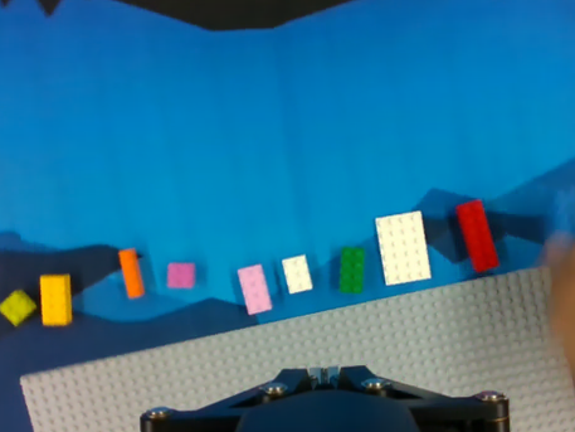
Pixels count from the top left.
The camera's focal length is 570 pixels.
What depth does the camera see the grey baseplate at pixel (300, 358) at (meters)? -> 0.404 m, roughly.
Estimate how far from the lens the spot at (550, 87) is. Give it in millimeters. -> Close to 384 mm.
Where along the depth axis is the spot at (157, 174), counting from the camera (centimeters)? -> Somewhere near 40.5 cm.
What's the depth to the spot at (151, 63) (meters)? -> Roughly 0.400 m from the viewpoint.
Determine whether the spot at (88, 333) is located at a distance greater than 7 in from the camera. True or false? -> True
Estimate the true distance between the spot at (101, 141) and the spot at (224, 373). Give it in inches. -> Approximately 7.2 in.
